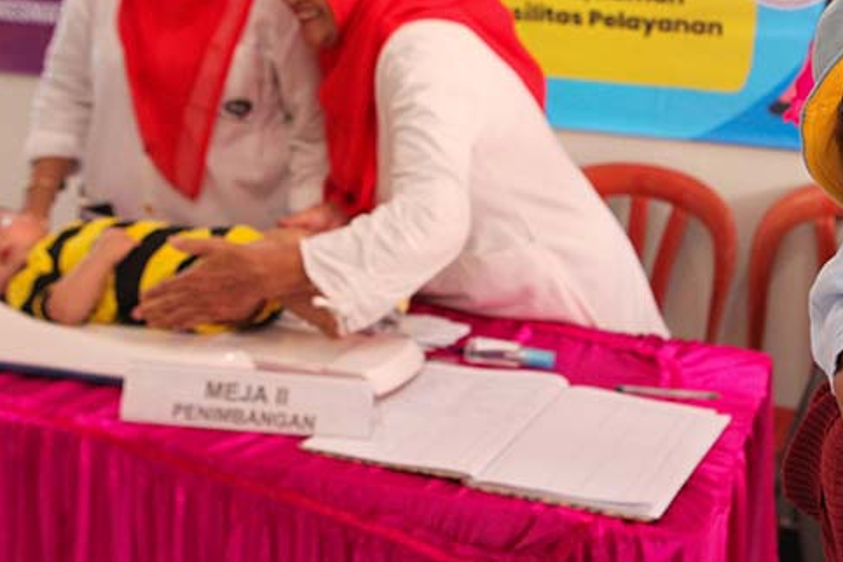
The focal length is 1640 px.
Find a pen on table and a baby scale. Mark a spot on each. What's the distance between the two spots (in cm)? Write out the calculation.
Pen on table: pixel (667, 391), depth ≈ 166.6 cm
Baby scale: pixel (109, 348), depth ≈ 166.2 cm
Gap across the image ≈ 56.8 cm
Depth gap = 166.6 - 166.2 = 0.4 cm
Distance = √(gap across the image² + depth gap²) = √(56.8² + 0.4²) = 56.8 cm
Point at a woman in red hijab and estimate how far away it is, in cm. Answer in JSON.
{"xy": [418, 143], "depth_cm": 174.7}
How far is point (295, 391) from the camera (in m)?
1.564
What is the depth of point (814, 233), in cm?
254.1
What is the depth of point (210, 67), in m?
2.049
